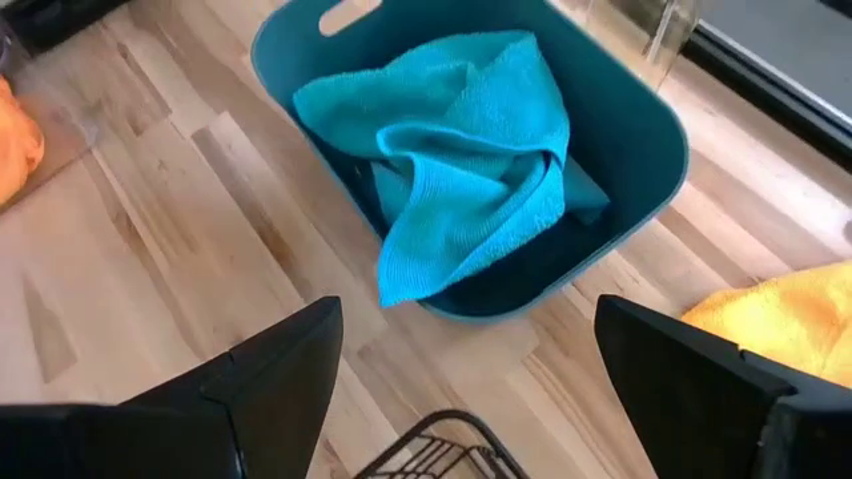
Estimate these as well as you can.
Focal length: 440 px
<question>What about the teal tub at 626,133, within 50 cm of the jaw tips? (Y/N)</question>
<answer>Y</answer>
